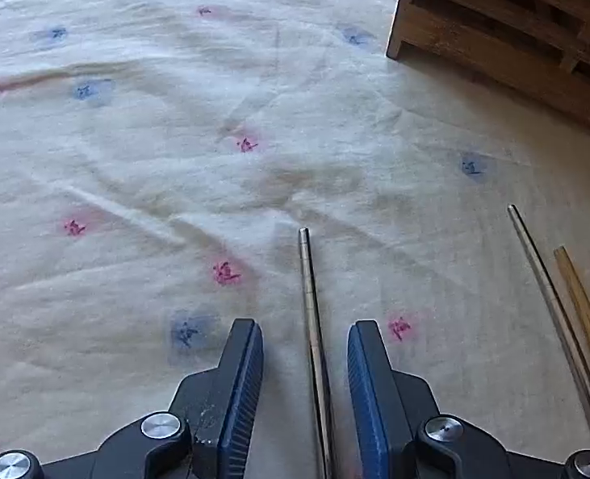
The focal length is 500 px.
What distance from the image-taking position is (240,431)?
3.44 inches

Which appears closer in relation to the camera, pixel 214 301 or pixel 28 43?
pixel 214 301

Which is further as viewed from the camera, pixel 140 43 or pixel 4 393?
pixel 140 43

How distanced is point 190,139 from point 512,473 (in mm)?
133

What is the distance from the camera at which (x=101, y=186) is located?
0.478 ft

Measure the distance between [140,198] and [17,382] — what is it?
0.065m

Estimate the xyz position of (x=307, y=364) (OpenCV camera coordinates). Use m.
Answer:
(0.003, 0.032, 0.126)

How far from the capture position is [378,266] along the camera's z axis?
0.143m

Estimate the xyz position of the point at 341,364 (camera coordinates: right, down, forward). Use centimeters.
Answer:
(1.2, 3.3, 12.8)

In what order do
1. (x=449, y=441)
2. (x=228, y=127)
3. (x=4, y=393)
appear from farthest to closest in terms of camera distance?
(x=228, y=127) → (x=4, y=393) → (x=449, y=441)

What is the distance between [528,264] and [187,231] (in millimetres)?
106

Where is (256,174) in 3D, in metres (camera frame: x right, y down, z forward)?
(-0.012, -0.020, 0.154)

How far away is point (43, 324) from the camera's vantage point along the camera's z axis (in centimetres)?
12.3

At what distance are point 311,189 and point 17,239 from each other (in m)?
0.092

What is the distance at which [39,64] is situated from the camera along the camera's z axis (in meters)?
0.169

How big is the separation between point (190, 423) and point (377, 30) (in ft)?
0.574

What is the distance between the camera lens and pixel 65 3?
19.0cm

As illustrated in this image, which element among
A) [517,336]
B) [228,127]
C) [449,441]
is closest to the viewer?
[449,441]

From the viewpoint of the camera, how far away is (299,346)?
0.423ft

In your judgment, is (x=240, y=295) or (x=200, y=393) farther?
(x=240, y=295)

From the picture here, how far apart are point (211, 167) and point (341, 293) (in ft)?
0.185

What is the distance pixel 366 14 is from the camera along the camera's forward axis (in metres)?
0.202

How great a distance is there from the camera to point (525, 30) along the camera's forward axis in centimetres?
15.4
